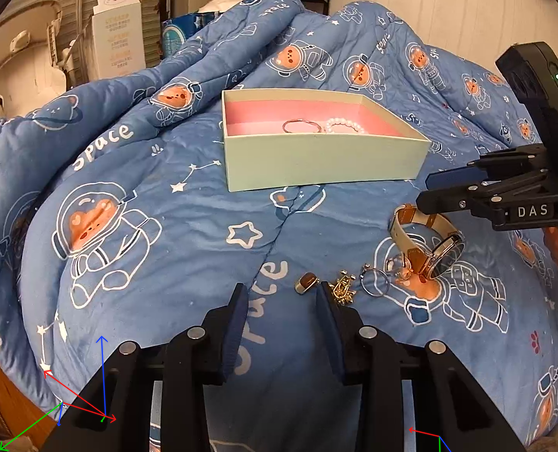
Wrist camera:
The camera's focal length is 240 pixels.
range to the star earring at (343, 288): 13 centimeters
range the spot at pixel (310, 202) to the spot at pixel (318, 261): 6 centimeters
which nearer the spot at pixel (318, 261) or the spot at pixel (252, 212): The spot at pixel (318, 261)
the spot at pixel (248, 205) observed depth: 17 centimeters
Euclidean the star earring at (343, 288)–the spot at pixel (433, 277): 7 centimeters
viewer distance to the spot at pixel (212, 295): 12 centimeters
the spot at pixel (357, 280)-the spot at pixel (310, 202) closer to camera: The spot at pixel (357, 280)
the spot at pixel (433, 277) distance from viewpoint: 13 centimeters
